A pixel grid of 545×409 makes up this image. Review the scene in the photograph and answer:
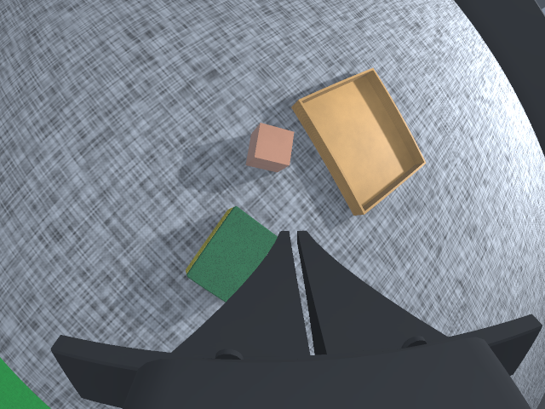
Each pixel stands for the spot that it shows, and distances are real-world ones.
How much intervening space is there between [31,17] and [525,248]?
43.46 inches

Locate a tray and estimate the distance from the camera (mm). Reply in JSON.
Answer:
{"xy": [360, 139], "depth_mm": 403}

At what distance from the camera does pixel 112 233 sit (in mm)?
293

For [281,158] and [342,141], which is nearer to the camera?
[281,158]

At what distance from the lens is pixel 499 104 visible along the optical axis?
0.574m

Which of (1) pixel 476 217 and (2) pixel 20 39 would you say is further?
(1) pixel 476 217

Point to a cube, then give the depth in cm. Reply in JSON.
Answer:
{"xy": [270, 148], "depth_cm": 31.8}

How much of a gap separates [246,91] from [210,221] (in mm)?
168

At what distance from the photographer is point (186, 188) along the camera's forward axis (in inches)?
12.78

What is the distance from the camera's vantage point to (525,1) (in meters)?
0.420

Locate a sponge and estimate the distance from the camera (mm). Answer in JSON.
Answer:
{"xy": [231, 254], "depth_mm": 294}

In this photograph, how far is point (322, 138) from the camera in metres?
0.358

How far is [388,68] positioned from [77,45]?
0.476m

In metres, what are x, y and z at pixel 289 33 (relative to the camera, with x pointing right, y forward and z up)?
(0.027, 0.388, 0.251)

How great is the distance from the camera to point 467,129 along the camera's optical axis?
504mm

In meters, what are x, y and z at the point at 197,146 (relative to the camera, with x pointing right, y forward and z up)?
(-0.086, 0.333, 0.067)

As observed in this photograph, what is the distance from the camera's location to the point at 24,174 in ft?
0.858

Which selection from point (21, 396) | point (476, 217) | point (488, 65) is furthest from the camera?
point (21, 396)

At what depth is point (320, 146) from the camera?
369 mm

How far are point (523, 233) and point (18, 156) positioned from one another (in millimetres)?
989
